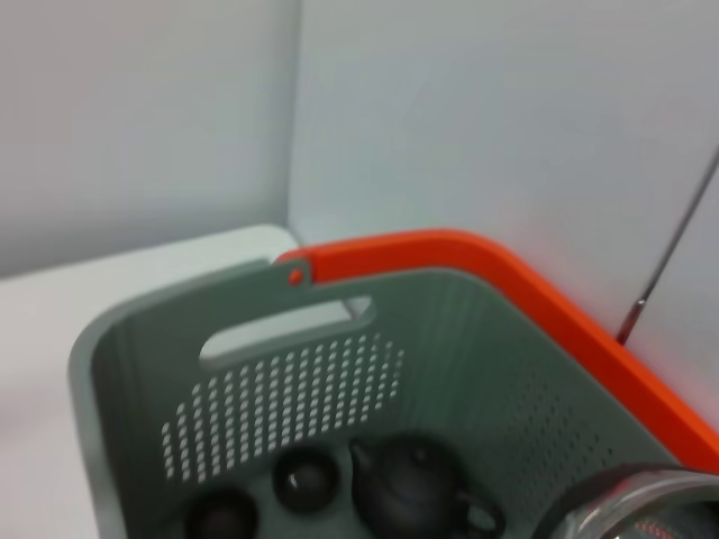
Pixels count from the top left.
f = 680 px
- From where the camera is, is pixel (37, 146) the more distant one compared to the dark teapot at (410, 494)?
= yes
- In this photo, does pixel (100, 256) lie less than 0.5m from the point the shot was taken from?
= no
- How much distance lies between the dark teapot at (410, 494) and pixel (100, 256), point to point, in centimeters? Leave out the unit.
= 42.3
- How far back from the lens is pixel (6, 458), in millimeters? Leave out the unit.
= 488
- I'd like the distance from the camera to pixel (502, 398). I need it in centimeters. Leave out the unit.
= 44.6
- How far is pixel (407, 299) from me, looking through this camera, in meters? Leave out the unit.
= 0.438
